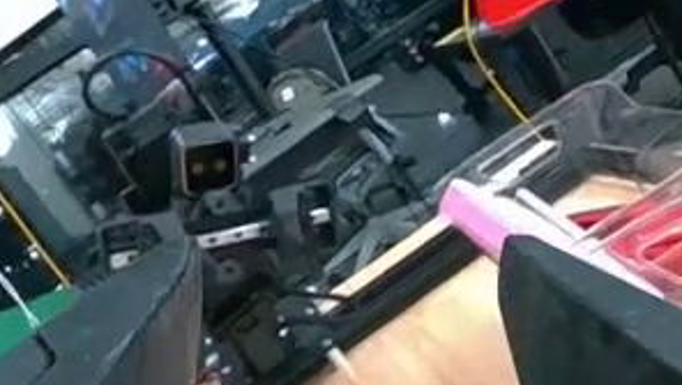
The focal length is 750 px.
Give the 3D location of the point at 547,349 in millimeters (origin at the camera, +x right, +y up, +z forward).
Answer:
(25, -19, 95)

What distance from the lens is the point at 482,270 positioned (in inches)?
28.04

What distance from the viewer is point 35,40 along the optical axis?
3510 mm

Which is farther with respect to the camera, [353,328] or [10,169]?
[10,169]

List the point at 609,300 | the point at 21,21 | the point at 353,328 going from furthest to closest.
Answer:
the point at 21,21, the point at 353,328, the point at 609,300

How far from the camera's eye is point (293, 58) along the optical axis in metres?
3.825

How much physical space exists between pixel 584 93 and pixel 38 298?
3455 mm

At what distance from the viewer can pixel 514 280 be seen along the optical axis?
10.4cm

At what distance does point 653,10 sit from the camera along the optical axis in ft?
9.478

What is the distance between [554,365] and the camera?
0.305ft

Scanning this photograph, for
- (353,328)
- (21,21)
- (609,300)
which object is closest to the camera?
(609,300)

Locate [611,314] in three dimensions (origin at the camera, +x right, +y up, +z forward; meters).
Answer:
(0.028, -0.013, 0.082)

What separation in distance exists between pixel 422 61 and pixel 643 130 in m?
3.480

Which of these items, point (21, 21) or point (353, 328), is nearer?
point (353, 328)

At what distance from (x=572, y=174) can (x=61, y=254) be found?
3.325 m

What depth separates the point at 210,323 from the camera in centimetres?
70.8

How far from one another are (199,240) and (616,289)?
0.493 meters

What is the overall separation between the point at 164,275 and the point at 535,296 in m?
0.046

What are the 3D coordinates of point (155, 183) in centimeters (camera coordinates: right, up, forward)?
(-15.0, 0.8, 59.6)

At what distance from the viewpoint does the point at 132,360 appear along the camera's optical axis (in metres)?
0.073

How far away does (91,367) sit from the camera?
67 millimetres

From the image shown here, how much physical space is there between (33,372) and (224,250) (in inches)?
20.08
